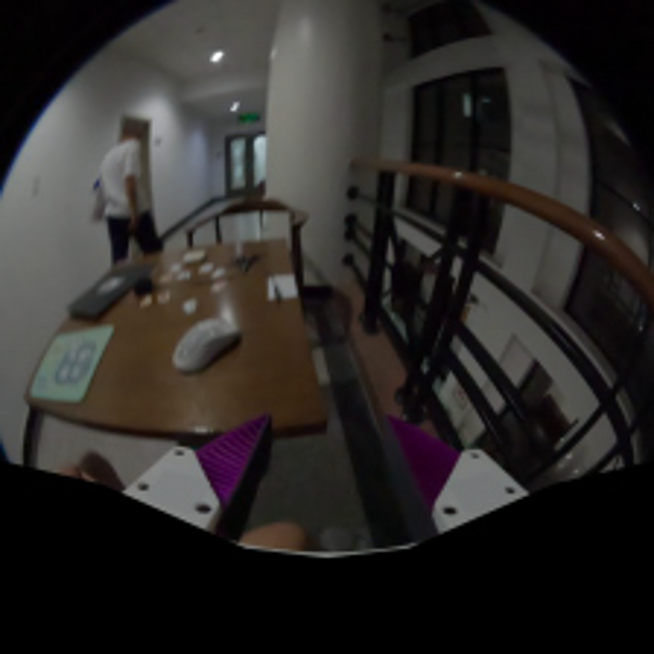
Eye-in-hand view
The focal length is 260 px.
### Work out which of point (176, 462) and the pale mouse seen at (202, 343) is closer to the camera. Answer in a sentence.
Checking point (176, 462) against the pale mouse seen at (202, 343), the one with less depth is point (176, 462).

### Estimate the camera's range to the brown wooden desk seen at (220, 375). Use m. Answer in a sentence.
The camera is separated from the brown wooden desk seen at (220, 375) by 0.343 meters.

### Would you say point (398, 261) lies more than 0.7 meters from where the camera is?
Yes.

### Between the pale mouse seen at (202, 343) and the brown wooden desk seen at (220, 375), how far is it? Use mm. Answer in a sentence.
The distance of the brown wooden desk seen at (220, 375) from the pale mouse seen at (202, 343) is about 58 millimeters.

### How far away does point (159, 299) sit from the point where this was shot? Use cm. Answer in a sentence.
Point (159, 299) sits 50.5 centimeters from the camera.

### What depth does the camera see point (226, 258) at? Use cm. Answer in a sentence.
Point (226, 258) has a depth from the camera of 69.8 centimeters.

